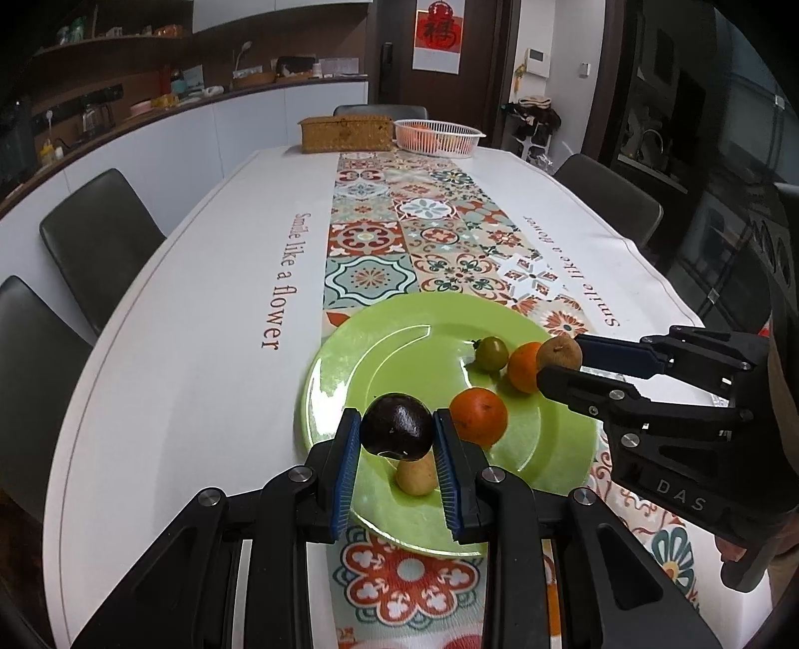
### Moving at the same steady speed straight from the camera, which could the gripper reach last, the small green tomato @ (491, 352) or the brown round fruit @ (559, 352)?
the small green tomato

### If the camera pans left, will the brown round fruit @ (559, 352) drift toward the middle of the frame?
no

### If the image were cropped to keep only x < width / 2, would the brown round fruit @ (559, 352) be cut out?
yes

